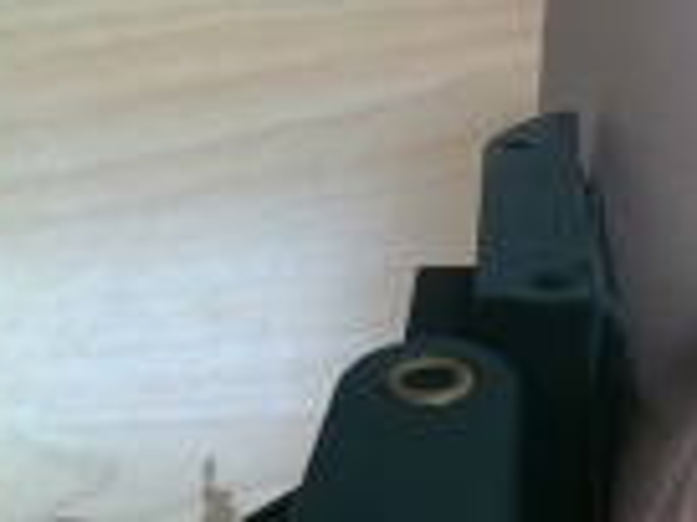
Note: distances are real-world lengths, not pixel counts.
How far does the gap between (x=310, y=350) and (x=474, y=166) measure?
5.8 centimetres

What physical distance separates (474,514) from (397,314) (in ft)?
0.632

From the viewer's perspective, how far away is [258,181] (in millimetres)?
260

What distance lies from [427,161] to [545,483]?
18.9cm

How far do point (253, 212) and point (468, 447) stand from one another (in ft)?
0.638

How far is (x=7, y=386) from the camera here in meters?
0.245

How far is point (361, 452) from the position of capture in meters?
0.068

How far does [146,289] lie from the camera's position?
25.2 centimetres

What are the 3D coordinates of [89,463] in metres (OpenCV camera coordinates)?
(-0.052, 0.041, 0.243)

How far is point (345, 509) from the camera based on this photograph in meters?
0.063

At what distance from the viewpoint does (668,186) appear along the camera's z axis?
0.260 ft

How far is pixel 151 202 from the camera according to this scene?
0.257 meters

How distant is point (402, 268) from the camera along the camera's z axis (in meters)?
0.257

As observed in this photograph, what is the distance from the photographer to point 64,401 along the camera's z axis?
24.5 cm

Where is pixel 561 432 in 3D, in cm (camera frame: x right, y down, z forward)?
(1.5, 1.2, 7.9)

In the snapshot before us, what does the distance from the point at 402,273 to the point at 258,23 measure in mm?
70

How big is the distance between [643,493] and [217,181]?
7.45 inches

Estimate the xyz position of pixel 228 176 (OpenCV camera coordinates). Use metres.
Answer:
(-0.026, -0.020, 0.260)
